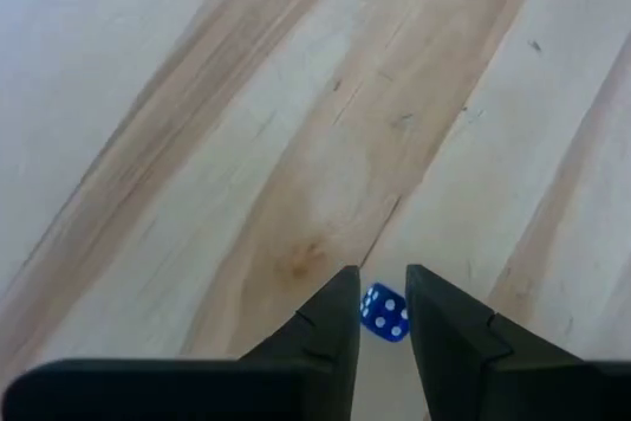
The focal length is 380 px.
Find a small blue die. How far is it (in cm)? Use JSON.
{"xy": [383, 303], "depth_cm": 11.9}
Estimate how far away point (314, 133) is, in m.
0.126
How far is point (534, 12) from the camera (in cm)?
14.4
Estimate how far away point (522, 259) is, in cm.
14.5
